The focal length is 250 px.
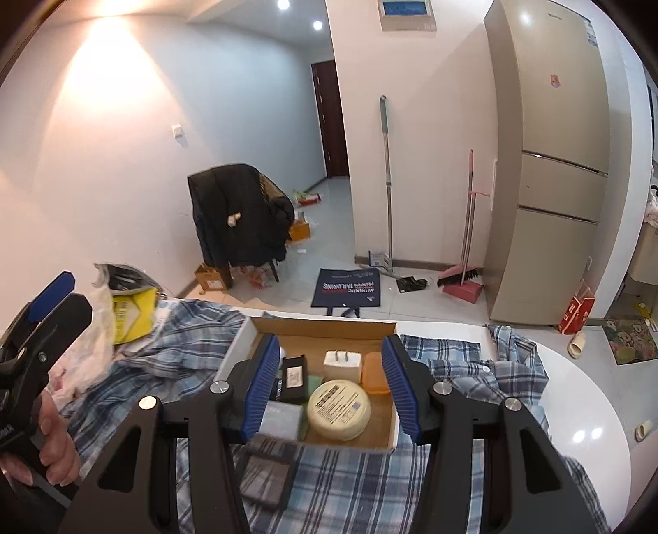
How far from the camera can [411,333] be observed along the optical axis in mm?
388

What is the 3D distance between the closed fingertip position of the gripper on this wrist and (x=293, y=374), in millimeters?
213

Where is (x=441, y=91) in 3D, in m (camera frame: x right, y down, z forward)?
(0.640, -1.026, 1.038)

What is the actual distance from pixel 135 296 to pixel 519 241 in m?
1.449

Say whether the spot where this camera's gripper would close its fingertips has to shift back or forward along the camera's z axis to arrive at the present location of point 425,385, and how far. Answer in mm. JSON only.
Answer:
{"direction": "back", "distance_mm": 50}

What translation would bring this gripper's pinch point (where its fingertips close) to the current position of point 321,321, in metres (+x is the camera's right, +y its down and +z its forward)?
(-0.011, 0.033, 0.243)

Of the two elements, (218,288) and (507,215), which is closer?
(507,215)

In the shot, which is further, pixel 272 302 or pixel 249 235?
pixel 272 302

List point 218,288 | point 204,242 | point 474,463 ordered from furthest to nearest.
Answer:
point 218,288 → point 204,242 → point 474,463

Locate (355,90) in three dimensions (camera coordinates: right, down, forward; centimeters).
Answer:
(16.2, -109.6, 121.6)

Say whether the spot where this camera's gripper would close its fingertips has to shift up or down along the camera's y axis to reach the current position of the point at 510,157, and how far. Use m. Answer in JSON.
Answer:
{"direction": "up", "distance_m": 0.601}

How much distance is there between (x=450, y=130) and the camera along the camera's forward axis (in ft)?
3.775

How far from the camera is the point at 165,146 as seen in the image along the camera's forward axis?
1437 millimetres

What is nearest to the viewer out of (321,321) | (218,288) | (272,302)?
(321,321)

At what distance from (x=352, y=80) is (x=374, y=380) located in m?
1.563

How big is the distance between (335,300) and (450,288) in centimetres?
73.6

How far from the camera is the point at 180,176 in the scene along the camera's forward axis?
164.2cm

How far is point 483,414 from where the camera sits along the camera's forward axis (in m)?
0.062

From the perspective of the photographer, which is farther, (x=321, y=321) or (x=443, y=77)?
(x=443, y=77)

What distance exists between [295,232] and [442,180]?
1.378m

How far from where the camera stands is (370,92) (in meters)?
1.193

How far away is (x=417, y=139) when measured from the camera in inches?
49.61

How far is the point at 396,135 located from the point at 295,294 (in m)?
1.215

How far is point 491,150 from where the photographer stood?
1.109 m

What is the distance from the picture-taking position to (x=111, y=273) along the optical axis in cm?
48.4

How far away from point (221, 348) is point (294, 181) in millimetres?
3274

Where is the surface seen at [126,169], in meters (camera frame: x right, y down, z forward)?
(-1.342, -0.698, 1.179)
